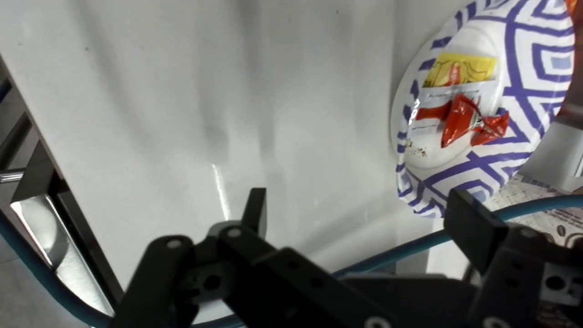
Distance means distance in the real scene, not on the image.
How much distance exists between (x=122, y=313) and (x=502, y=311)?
8.6 cm

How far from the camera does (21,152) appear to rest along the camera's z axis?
27.5cm

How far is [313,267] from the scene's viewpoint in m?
0.090

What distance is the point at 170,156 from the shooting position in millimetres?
164

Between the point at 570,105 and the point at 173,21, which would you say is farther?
the point at 570,105

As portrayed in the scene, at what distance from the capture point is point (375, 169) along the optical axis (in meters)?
0.236

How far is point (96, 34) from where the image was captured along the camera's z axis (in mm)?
130

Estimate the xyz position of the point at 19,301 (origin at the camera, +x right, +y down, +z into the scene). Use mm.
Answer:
(-849, 420, 1034)

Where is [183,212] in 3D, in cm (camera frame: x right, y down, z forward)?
(-6.0, 2.5, 18.2)

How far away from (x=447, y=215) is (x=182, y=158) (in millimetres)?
133

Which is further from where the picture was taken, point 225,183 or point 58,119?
point 225,183

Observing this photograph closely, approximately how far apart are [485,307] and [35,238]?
0.778 feet

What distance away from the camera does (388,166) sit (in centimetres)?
24.1

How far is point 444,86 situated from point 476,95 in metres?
0.035

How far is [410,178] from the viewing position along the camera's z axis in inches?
8.71

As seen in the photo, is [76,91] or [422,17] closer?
[76,91]

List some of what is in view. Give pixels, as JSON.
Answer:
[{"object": "teal cable", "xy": [410, 248]}]

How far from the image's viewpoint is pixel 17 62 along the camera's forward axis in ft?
0.403
